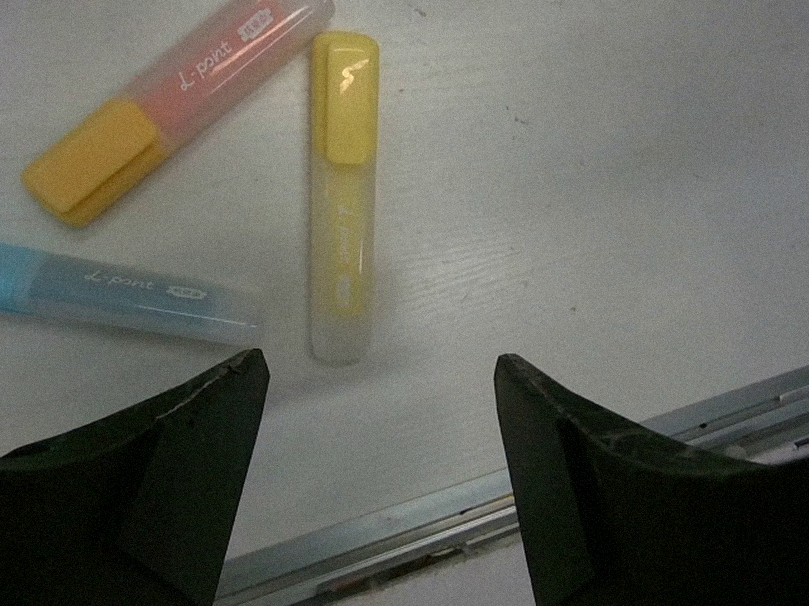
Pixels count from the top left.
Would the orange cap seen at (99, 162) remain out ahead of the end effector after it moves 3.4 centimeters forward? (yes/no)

yes

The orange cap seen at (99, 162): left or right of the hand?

left

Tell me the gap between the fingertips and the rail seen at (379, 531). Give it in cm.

12.7 centimeters

